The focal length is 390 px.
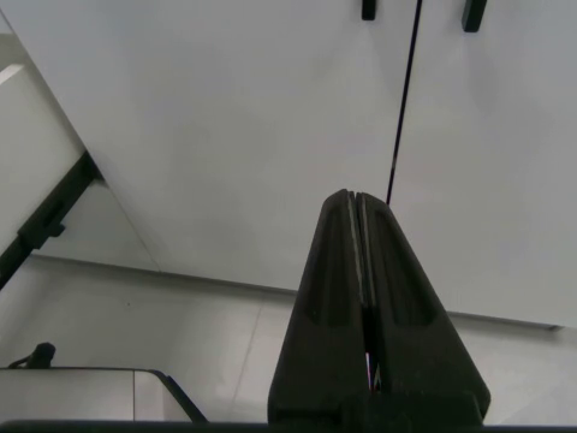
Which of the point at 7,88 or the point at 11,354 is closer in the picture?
the point at 7,88

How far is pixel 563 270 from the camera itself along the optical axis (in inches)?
20.14

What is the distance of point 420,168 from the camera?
1.471ft

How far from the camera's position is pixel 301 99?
0.415 metres

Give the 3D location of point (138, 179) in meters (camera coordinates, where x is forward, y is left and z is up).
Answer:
(0.577, 0.210, 0.052)

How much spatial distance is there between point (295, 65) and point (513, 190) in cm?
28.4

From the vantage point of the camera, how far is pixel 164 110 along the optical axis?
1.523 ft

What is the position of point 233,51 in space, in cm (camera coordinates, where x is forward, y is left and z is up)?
(38.6, 5.2, 16.0)

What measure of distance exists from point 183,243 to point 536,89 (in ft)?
1.857

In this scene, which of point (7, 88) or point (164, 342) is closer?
point (7, 88)

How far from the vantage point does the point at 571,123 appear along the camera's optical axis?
1.151ft

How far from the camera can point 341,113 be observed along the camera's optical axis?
0.418 m

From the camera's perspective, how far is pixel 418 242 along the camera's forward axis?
54.1 cm

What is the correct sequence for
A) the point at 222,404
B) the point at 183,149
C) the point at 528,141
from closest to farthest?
the point at 528,141 → the point at 183,149 → the point at 222,404

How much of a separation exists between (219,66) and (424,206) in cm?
29.4

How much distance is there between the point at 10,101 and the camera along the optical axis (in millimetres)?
458

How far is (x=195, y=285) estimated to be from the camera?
0.866 meters

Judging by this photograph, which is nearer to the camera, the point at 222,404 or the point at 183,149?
the point at 183,149

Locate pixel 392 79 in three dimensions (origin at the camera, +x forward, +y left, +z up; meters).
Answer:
(0.376, -0.102, 0.134)

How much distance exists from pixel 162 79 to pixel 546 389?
76.8 cm

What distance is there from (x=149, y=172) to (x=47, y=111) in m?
0.134

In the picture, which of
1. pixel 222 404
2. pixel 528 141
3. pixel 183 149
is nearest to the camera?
pixel 528 141

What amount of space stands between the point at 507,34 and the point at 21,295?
993mm
